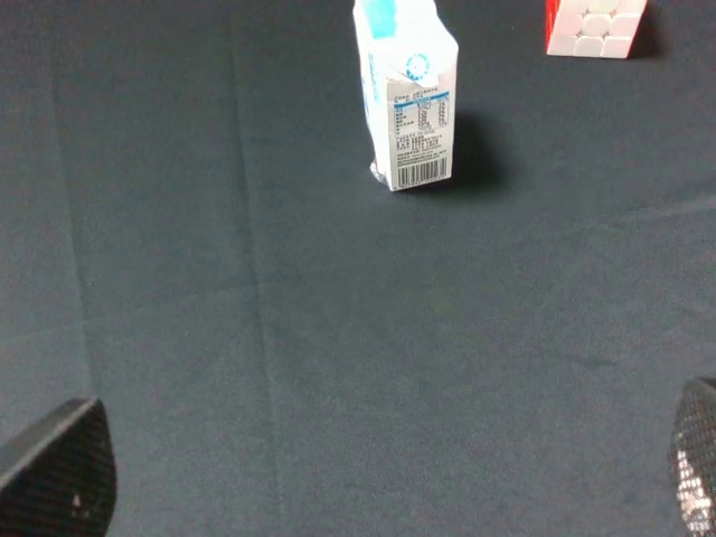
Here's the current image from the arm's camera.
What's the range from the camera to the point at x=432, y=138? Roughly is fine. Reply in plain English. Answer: Estimated at 40 cm.
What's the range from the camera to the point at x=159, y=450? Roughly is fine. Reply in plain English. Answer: Estimated at 35 cm.
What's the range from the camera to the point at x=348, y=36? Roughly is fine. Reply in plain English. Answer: Estimated at 50 cm.
